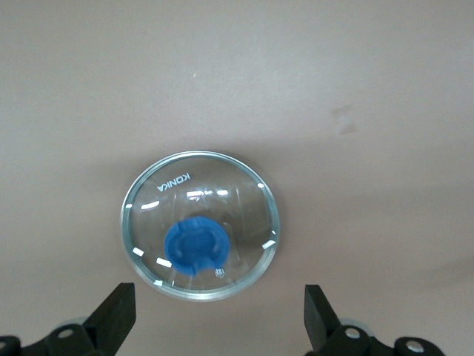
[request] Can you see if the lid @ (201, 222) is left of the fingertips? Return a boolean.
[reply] true
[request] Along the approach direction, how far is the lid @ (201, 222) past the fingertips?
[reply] ~0.099 meters
